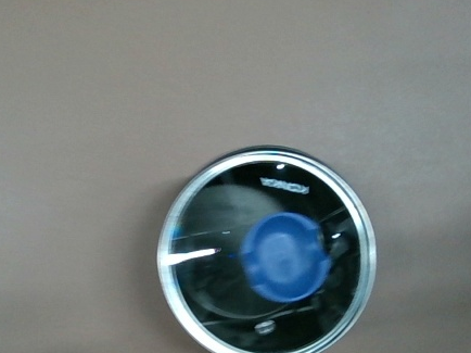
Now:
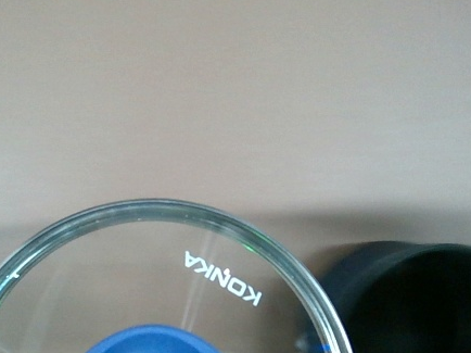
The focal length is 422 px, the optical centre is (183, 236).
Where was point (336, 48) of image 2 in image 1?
[167, 6]
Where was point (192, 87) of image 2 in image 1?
[46, 50]
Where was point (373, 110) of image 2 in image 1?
[206, 55]
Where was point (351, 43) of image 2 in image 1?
[179, 1]
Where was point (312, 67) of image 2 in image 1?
[148, 24]
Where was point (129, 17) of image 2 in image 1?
out of view
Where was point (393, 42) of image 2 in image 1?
out of view
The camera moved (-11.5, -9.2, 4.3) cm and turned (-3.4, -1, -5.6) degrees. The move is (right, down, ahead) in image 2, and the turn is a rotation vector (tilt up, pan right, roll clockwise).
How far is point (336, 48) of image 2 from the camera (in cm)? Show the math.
Same point in image 1: (167, 6)
Lens distortion: small
Without the rotation = (167, 6) rotated by (3.4, 1, 5.6) degrees = (198, -28)
Parallax in x = 198 - 336 = -138 px
Pixels from centre = 198 - 183 = 15 px
Depth = (focal length * move right - pixels from centre * move ahead) / parallax = (422 * (-11.5) - 15 * 4.3) / (-138) = (-4853 - 64.5) / (-138) = -4917.5 / (-138) = 35.6 cm
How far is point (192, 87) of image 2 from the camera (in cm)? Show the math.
Same point in image 1: (46, 50)
Lens distortion: small
Without the rotation = (46, 50) rotated by (3.4, 1, 5.6) degrees = (71, 8)
Parallax in x = 71 - 192 = -121 px
Pixels from centre = 71 - 183 = -112 px
Depth = (focal length * move right - pixels from centre * move ahead) / parallax = (422 * (-11.5) - (-112) * 4.3) / (-121) = (-4853 - (-481.6)) / (-121) = -4371.4 / (-121) = 36.1 cm
